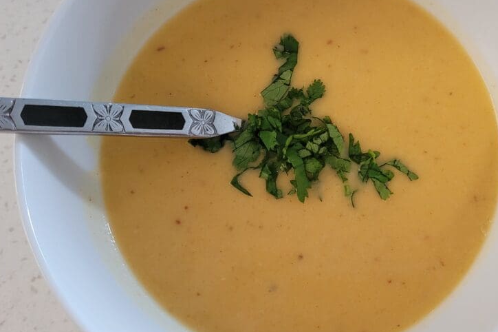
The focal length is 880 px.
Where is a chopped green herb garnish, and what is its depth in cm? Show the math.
Pixel: (298, 140)
Endpoints: (249, 115), (412, 180)
Size in pixels = √((412 − 249)² + (180 − 115)²) = 175 px
Real size ≈ 5.7 cm
Depth = focal length × real size / size in pixels = 880 × 5.7 / 175 = 28.7 cm
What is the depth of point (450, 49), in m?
0.301
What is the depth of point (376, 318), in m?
0.286
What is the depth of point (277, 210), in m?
0.288
